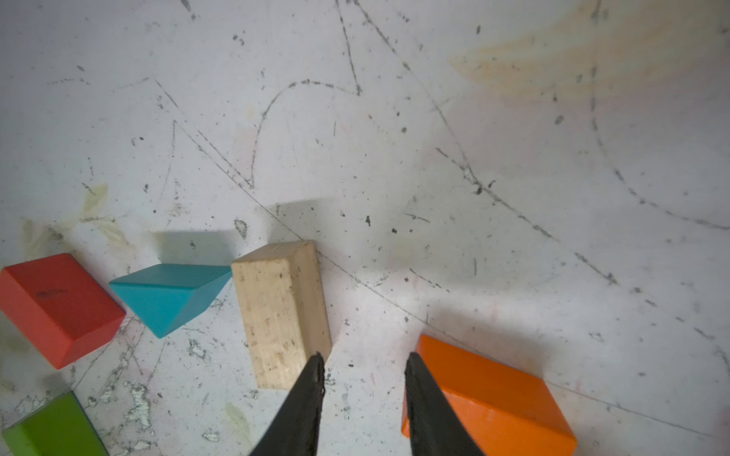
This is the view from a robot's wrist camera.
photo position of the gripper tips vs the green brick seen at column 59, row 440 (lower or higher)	higher
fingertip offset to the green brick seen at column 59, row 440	left by 0.23 meters; down by 0.13 meters; forward by 0.04 meters
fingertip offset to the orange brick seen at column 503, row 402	right by 0.06 meters; down by 0.02 meters; back by 0.00 meters
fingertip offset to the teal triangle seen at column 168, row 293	left by 0.09 meters; up by 0.00 meters; forward by 0.03 meters
